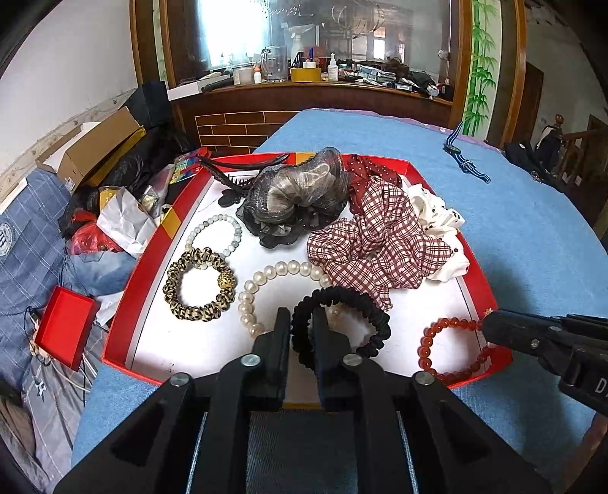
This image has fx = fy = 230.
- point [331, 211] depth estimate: 17.2 cm
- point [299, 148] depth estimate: 37.7 cm
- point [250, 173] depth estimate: 27.6 cm
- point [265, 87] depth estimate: 69.2 cm
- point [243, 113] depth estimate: 79.7 cm
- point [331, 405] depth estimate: 6.5 cm
